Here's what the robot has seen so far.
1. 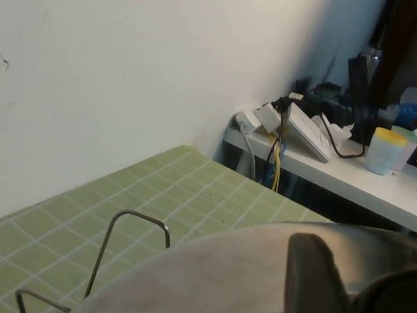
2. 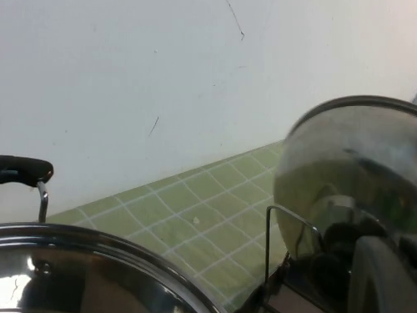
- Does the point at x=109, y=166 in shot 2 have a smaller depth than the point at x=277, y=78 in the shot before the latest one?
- yes
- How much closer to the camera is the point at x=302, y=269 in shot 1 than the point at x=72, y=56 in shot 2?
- 32.4 centimetres
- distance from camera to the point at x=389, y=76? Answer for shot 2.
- 86.2 centimetres
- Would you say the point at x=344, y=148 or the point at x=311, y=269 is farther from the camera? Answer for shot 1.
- the point at x=344, y=148
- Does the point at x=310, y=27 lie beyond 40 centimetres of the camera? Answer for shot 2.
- yes
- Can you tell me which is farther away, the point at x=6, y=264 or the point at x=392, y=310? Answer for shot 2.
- the point at x=6, y=264
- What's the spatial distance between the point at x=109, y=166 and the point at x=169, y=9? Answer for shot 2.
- 17.2 centimetres
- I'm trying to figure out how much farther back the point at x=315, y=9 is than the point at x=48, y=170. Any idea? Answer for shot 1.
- 51.9 centimetres
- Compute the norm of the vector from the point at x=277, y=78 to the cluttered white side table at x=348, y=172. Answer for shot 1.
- 25.2 centimetres
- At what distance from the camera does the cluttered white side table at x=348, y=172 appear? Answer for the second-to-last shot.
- 109.3 centimetres
